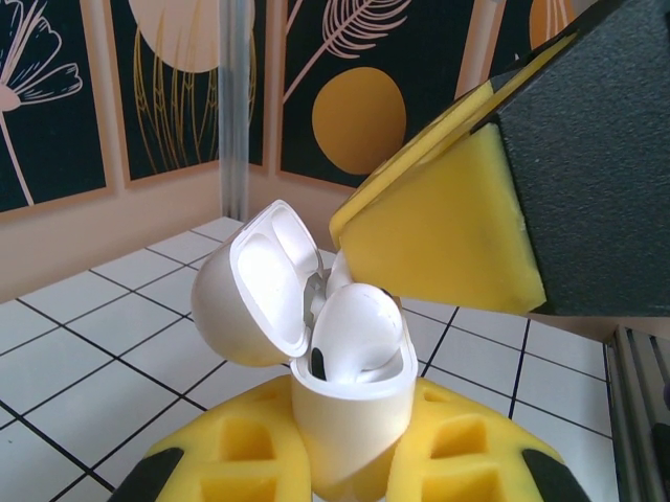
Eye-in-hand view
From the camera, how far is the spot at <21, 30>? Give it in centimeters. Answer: 47.5 cm
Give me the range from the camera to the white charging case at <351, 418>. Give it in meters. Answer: 0.061 m
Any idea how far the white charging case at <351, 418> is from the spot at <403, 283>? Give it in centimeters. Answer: 3.2 cm
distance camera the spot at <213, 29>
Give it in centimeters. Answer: 72.3 cm
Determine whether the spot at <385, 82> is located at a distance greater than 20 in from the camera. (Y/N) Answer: Y
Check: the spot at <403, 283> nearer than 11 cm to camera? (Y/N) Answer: Y
